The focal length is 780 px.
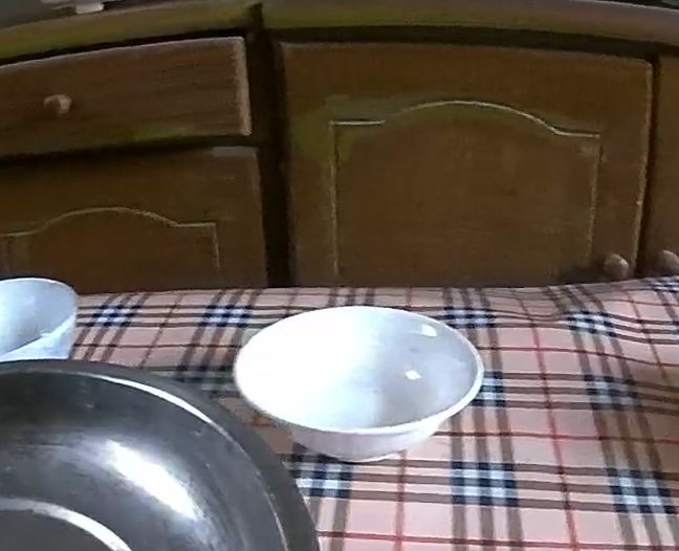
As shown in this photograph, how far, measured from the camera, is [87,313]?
663 mm

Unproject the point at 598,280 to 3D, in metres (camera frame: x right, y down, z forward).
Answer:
(0.273, -0.003, 0.796)

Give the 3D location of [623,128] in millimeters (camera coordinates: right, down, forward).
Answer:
(281, -155, 735)

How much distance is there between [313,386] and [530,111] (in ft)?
1.272

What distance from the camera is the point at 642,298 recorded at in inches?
26.37

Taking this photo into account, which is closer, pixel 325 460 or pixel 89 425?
pixel 89 425

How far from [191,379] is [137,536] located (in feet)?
1.281

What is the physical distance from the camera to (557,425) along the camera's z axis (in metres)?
0.503

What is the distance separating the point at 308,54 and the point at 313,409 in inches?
15.38

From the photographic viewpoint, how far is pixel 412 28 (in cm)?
72.9

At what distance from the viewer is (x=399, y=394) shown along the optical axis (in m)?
0.513

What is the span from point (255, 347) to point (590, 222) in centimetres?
42.9

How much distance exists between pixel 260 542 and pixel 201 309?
525 millimetres

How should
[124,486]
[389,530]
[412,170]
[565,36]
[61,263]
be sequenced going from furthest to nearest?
[61,263] → [412,170] → [565,36] → [389,530] → [124,486]

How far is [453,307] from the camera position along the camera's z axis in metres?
0.647

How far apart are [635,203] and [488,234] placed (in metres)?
0.157

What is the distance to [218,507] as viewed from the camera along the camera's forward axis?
6.50 inches

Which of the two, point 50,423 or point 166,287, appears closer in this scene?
point 50,423

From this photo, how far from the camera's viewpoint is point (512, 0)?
70.5 cm

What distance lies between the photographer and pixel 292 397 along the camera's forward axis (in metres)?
0.503

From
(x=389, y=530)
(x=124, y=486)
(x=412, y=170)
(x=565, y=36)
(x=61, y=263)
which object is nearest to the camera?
(x=124, y=486)

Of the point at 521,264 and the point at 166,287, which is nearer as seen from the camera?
the point at 521,264

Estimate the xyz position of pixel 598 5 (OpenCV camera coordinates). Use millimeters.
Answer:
(249, -267, 695)
